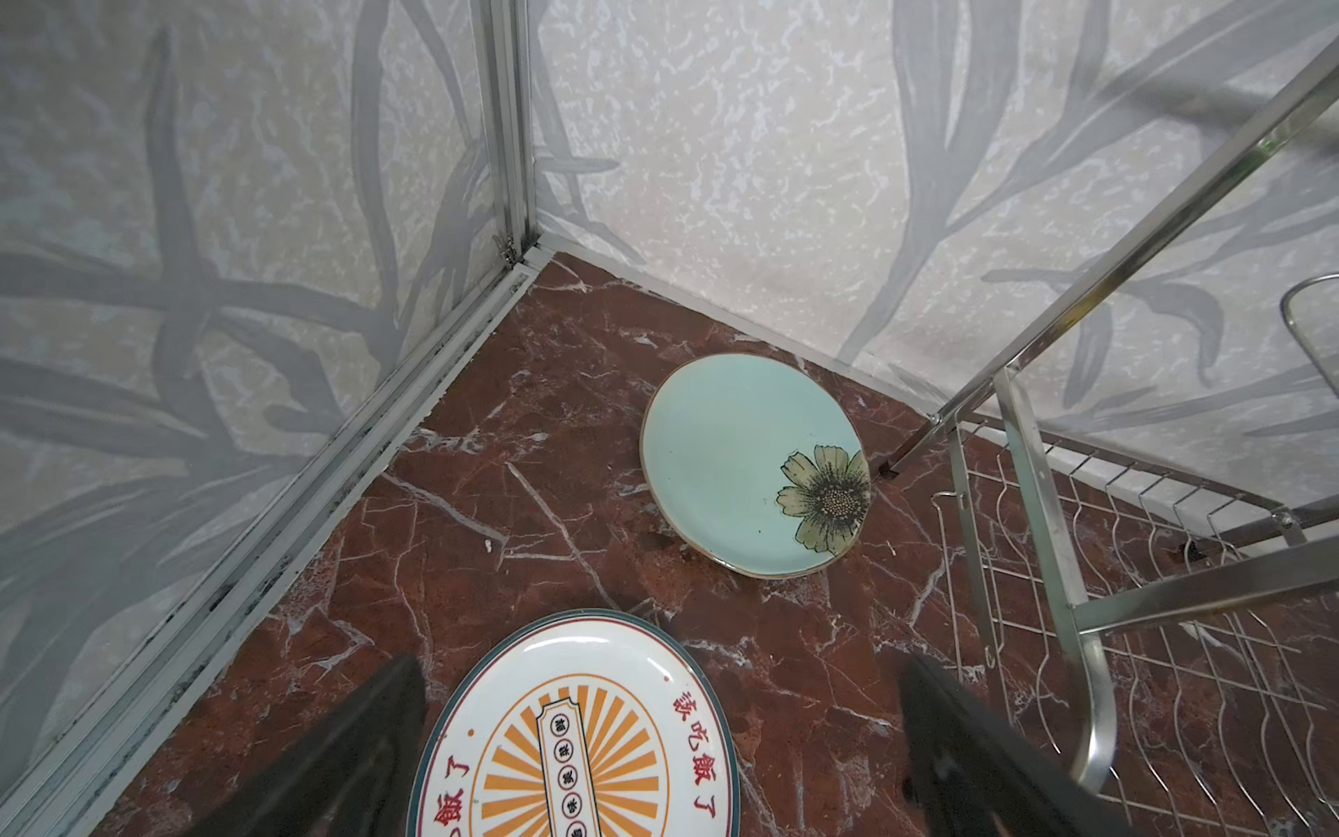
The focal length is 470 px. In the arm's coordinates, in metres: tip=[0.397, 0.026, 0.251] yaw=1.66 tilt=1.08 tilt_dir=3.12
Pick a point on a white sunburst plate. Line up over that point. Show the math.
White sunburst plate: at (572, 732)
Spot straight below the gripper: (585, 741)
Offset right in the picture ~ -0.008 m
Offset up in the picture ~ 0.004 m
Picture right, in the arm's axes = (cos(yaw), sin(yaw)) = (cos(1.66), sin(1.66)) = (-0.089, 0.996)
Picture up, in the arm's axes = (-sin(yaw), cos(yaw)) = (-0.996, -0.089)
Move = offset right * picture right + offset up * picture up = -0.008 * (-0.089, 0.996) + 0.004 * (-0.996, -0.089) = (-0.003, -0.008) m
New position = tip + move = (0.397, 0.026) + (-0.003, -0.008) = (0.394, 0.018) m
Distance to move = sqrt((-0.003)**2 + (-0.008)**2) = 0.009 m
Lined up to begin with (within 0.02 m)? 0.009 < 0.02, so yes
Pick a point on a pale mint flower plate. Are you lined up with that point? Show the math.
Pale mint flower plate: at (745, 464)
Spot straight below the gripper: (585, 741)
Offset right in the picture ~ 0.120 m
Offset up in the picture ~ 0.187 m
Picture right, in the arm's axes = (cos(yaw), sin(yaw)) = (cos(1.66), sin(1.66)) = (-0.089, 0.996)
Picture up, in the arm's axes = (-sin(yaw), cos(yaw)) = (-0.996, -0.089)
Move = offset right * picture right + offset up * picture up = 0.120 * (-0.089, 0.996) + 0.187 * (-0.996, -0.089) = (-0.197, 0.103) m
New position = tip + move = (0.397, 0.026) + (-0.197, 0.103) = (0.200, 0.129) m
Distance to move = sqrt((-0.197)**2 + 0.103**2) = 0.222 m
Lined up (within 0.02 m)? 0.222 >= 0.02, so no
